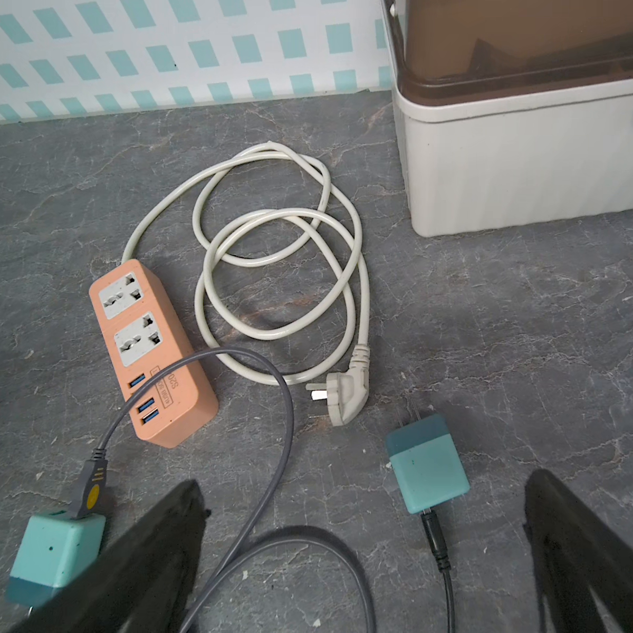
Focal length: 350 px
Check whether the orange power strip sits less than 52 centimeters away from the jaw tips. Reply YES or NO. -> YES
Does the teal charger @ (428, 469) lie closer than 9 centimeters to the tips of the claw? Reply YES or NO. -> NO
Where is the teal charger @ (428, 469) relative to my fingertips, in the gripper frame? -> right: 4.2 centimeters, then down: 9.5 centimeters, then forward: 9.3 centimeters
